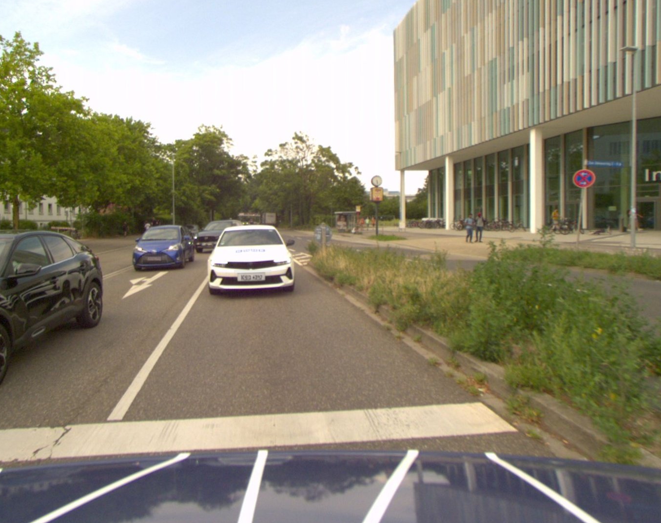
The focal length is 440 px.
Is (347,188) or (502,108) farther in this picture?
(347,188)

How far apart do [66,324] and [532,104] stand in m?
36.8

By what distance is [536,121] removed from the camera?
34368 millimetres

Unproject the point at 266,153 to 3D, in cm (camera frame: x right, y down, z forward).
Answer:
(-1089, -1771, 7079)

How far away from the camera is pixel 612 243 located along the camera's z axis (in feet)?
83.4

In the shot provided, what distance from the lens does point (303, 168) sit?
228 ft

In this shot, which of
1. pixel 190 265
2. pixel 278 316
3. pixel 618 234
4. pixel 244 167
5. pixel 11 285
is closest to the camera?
pixel 11 285

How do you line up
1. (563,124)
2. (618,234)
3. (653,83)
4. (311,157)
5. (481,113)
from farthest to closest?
1. (311,157)
2. (481,113)
3. (563,124)
4. (618,234)
5. (653,83)

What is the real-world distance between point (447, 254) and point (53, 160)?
21.9 meters

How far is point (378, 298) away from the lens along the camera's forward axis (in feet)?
25.3

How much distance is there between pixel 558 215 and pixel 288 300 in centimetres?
3416

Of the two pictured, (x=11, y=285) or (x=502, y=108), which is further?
(x=502, y=108)

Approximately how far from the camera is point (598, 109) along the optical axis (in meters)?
30.4

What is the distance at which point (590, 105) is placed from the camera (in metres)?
29.7

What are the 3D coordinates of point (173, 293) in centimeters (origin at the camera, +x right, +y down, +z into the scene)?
(-381, 77, 1023)

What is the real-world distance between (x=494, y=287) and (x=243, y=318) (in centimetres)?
398

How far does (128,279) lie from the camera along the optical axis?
13008mm

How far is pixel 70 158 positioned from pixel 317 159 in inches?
1970

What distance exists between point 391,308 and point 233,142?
59.0m

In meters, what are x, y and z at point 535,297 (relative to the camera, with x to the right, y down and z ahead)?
(2.21, 0.38, 5.39)

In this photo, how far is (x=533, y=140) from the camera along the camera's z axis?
3590cm

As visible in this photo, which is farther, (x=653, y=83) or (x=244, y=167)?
(x=244, y=167)

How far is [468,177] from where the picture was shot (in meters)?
55.5
